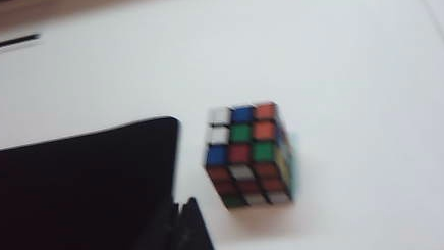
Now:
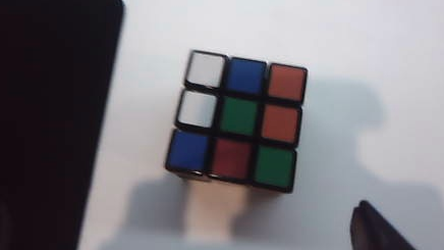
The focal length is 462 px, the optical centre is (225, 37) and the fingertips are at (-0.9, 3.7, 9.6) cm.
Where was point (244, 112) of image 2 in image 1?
[243, 130]
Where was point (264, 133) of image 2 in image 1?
[254, 136]
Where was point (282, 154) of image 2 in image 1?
[266, 144]
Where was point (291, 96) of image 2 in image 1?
[268, 116]
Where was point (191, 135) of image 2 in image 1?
[216, 148]
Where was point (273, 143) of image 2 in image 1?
[260, 141]
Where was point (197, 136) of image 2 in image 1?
[219, 147]
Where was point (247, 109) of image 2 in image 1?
[244, 128]
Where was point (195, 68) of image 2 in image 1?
[214, 117]
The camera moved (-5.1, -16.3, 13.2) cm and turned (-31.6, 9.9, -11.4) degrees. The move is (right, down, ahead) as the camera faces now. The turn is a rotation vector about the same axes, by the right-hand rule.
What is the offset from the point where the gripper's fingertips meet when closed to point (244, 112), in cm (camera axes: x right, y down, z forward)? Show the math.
Same point in image 1: (243, 130)
Lens distortion: small
With the camera's turn undone = (243, 130) rotated by (31.6, -9.9, 11.4) degrees = (167, -139)
Disparity in y = -139 - 112 = -251 px
Pixels from centre = -139 - 37 = -176 px
Depth = (focal length × move down - pixels from centre × move ahead) / disparity = (462 × (-16.3) - (-176) × 13.2) / (-251) = (-7530.6 - (-2323.2)) / (-251) = -5207.4 / (-251) = 20.7 cm
Right of the camera = (x - centre x) × depth / focal length = (244 - 225) × 20.7 / 462 = 0.9 cm
Down from the camera = (y - centre y) × depth / focal length = (112 - 37) × 20.7 / 462 = 3.4 cm
From the fingertips = (right, down, depth) - fingertips = (0.9, 3.4, 20.7) - (-0.9, 3.7, 9.6) = (1.8, -0.3, 11.1) cm
Between the fingers? no
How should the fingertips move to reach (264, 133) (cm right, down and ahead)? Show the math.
Same point in image 1: (254, 136)
Lens distortion: small
With the camera's turn undone = (254, 136) rotated by (31.6, -9.9, 11.4) degrees = (178, -130)
Disparity in y = -130 - 133 = -263 px
Pixels from centre = -130 - 37 = -167 px
Depth = (focal length × move down - pixels from centre × move ahead) / disparity = (462 × (-16.3) - (-167) × 13.2) / (-263) = (-7530.6 - (-2204.4)) / (-263) = -5326.2 / (-263) = 20.3 cm
Right of the camera = (x - centre x) × depth / focal length = (264 - 225) × 20.3 / 462 = 1.7 cm
Down from the camera = (y - centre y) × depth / focal length = (133 - 37) × 20.3 / 462 = 4.2 cm
From the fingertips = (right, down, depth) - fingertips = (1.7, 4.2, 20.3) - (-0.9, 3.7, 9.6) = (2.6, 0.5, 10.7) cm
Between the fingers? no
